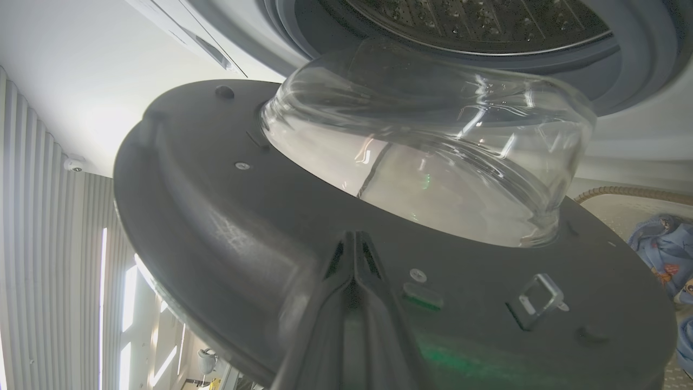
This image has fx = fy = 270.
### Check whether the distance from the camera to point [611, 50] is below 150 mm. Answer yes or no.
no

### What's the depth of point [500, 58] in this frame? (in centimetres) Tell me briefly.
The distance from the camera to point [500, 58] is 34.0 cm.

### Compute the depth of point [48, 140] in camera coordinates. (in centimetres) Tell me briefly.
The range from the camera to point [48, 140] is 142.9 cm.

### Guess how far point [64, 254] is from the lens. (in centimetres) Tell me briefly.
Point [64, 254] lies at roughly 163.6 cm from the camera.

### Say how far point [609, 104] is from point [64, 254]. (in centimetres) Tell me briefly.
The actual distance between point [609, 104] and point [64, 254] is close to 250.8 cm.

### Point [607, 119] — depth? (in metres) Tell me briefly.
The camera is separated from point [607, 119] by 0.265 m.

